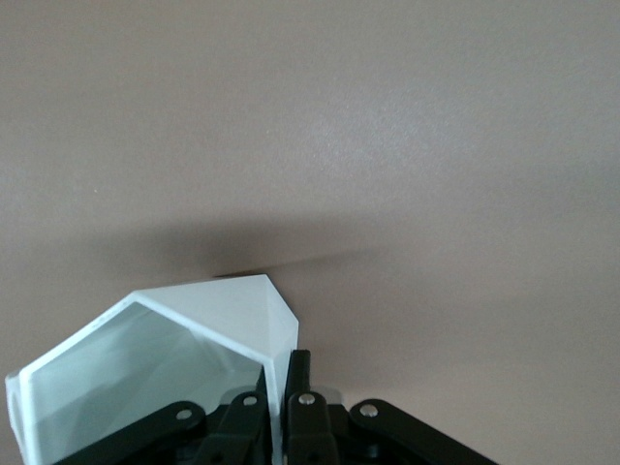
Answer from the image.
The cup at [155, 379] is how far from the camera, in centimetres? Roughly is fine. 17 cm.
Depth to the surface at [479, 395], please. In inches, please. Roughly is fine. 8 in.
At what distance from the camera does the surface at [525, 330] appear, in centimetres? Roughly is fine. 20 cm.
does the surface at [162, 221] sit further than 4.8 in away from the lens Yes.
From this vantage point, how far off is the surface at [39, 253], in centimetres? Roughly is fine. 20 cm.
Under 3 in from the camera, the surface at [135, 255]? No.
